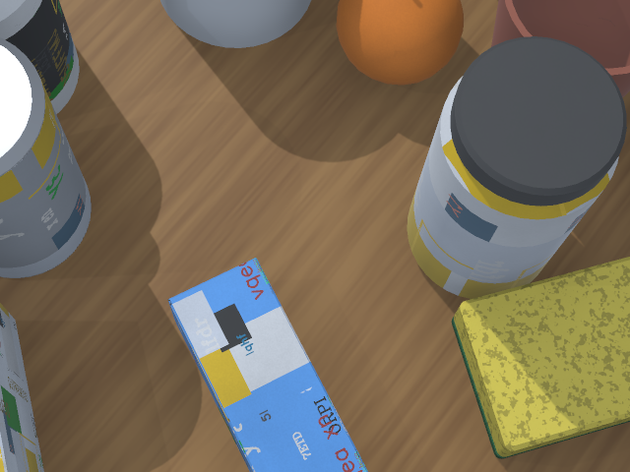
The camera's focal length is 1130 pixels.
The spot at pixel (227, 266) is at a depth of 53.4 cm.
The actual distance between the sponge located at (588, 351) and the spot at pixel (136, 117) is close to 24.3 cm.
Of the sponge located at (588, 351) and the can located at (4, 161), the one nearer the lens is the can.
For the spot at pixel (254, 348) versus the jar located at (514, 164), the deeper object is the spot at pixel (254, 348).
